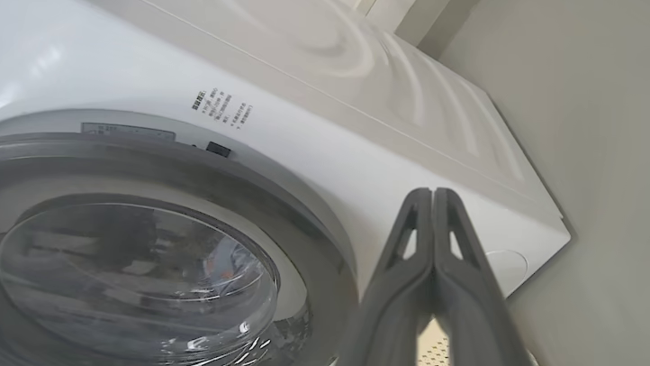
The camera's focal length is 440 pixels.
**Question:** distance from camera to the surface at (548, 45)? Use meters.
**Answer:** Estimated at 0.80 m.

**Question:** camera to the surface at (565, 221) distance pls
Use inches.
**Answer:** It's 24 in away.

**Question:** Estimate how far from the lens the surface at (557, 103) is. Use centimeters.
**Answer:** Approximately 72 cm.

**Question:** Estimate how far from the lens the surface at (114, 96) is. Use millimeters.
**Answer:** Depth: 440 mm.

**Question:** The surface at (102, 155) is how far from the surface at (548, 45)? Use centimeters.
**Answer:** It comes to 77 cm.

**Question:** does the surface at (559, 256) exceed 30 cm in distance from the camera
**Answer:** yes

